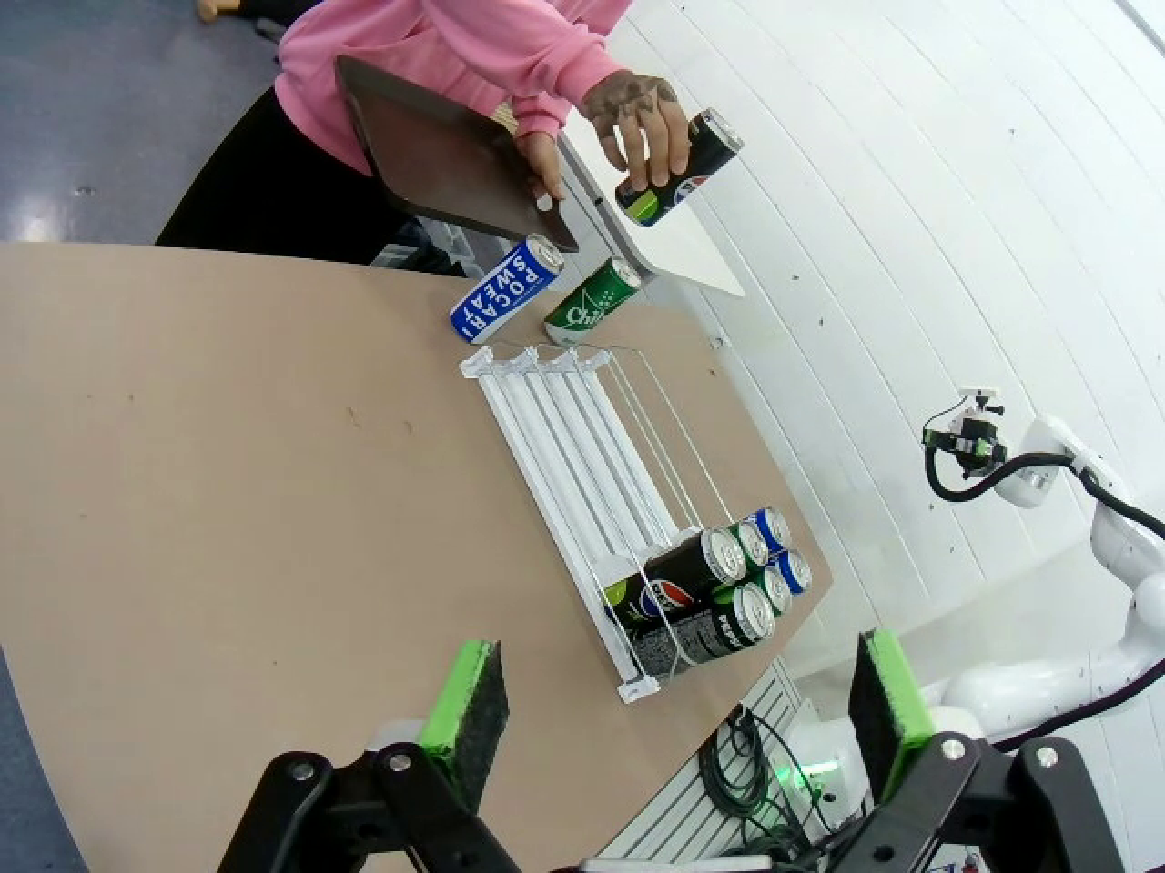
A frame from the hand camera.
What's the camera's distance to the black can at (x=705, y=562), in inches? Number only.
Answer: 22
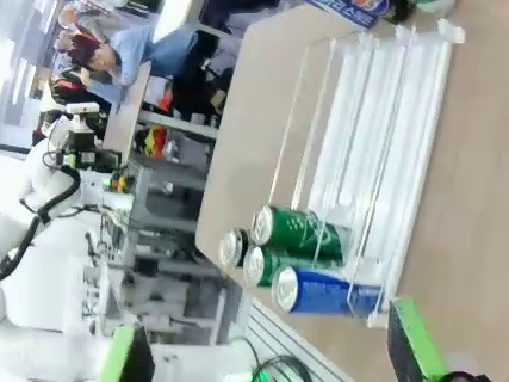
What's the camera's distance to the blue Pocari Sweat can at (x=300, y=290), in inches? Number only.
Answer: 18
